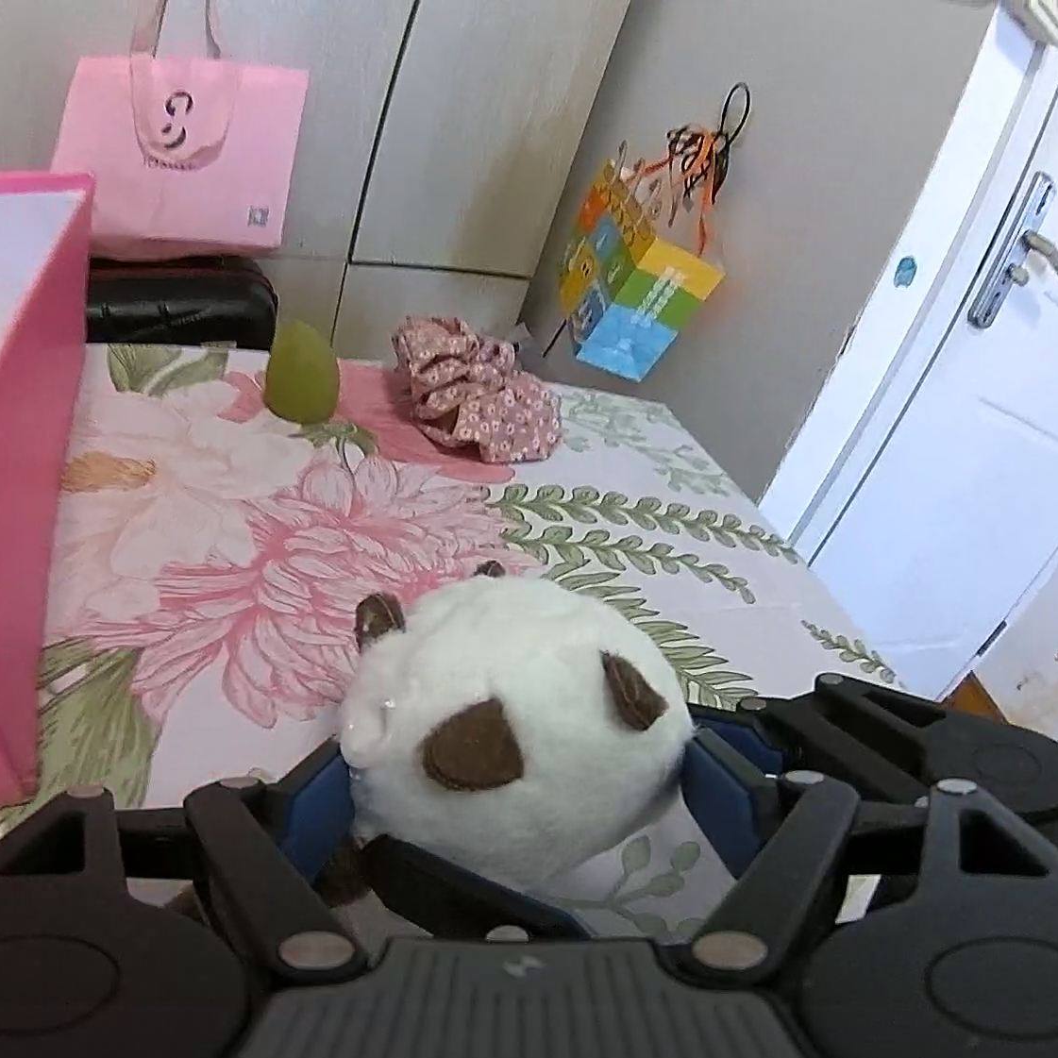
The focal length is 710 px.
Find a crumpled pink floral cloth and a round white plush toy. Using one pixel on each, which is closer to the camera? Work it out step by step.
Crumpled pink floral cloth: pixel (478, 402), depth ≈ 36.0 cm
Round white plush toy: pixel (520, 728), depth ≈ 13.0 cm
Comparison: 13.0 < 36.0
Closer: round white plush toy
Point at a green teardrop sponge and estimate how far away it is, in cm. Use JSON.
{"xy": [303, 374], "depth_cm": 33.5}
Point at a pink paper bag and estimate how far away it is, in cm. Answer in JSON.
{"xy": [185, 157], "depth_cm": 67.6}
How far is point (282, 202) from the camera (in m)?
0.753
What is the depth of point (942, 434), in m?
0.797
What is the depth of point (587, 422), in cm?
45.7
